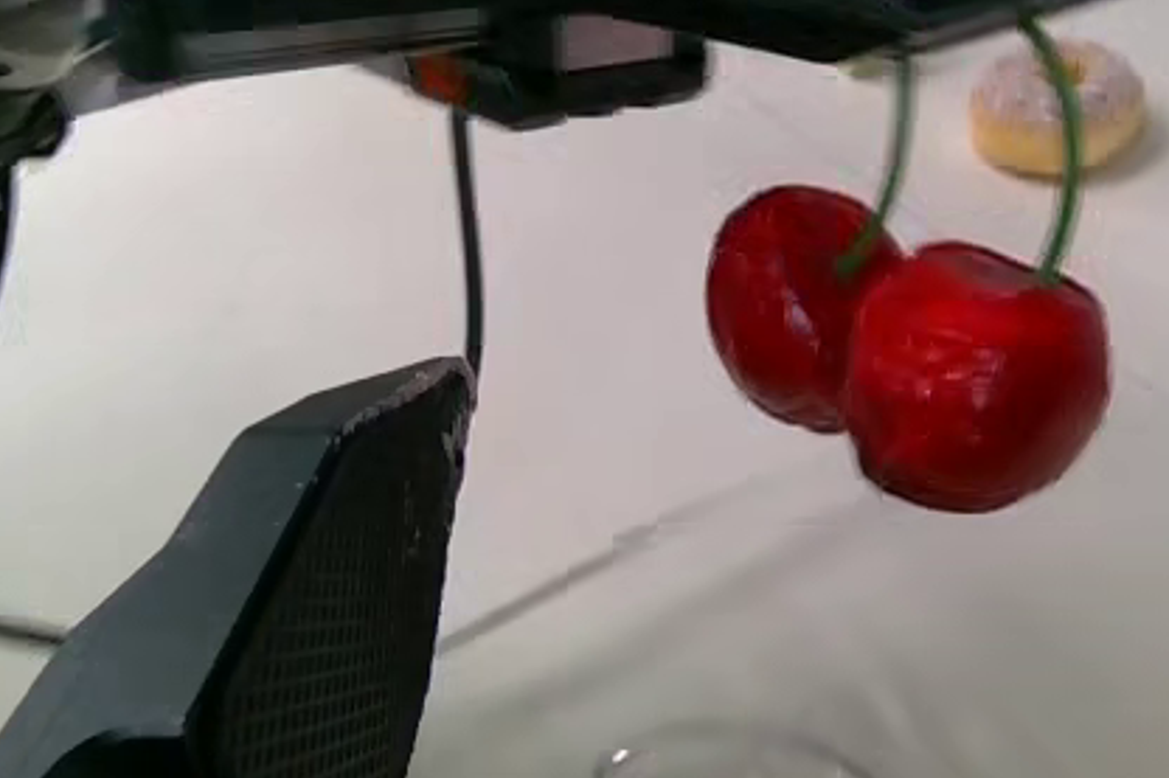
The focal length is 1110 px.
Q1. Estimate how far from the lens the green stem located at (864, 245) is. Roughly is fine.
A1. Roughly 129 millimetres.

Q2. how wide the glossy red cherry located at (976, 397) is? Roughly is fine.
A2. Roughly 25 millimetres.

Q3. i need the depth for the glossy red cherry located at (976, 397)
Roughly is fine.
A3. Roughly 99 millimetres.

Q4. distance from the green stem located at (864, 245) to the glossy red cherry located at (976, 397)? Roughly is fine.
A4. Roughly 34 millimetres.

